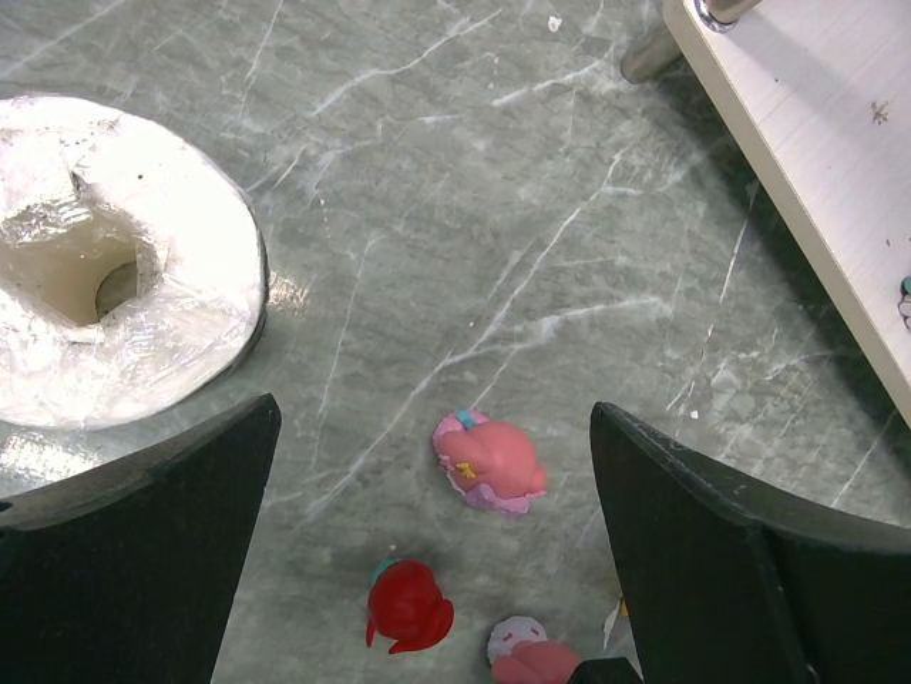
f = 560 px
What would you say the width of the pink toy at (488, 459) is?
Looks like 43 millimeters.

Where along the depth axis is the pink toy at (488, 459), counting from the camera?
253 millimeters, roughly.

